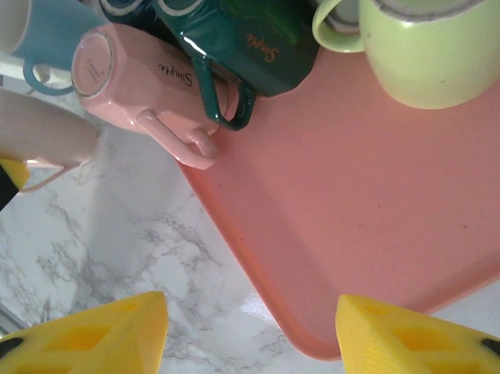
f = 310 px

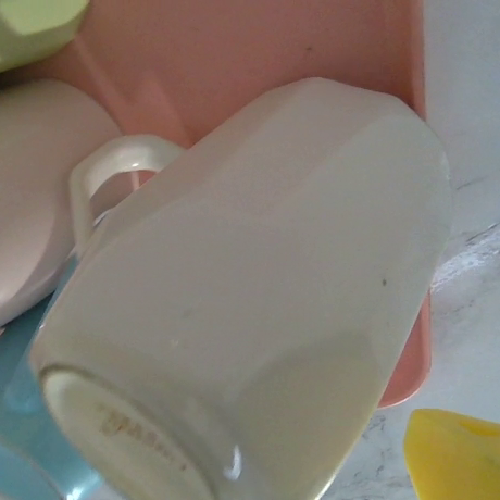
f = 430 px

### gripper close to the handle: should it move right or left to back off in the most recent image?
right

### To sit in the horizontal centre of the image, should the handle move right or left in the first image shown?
left

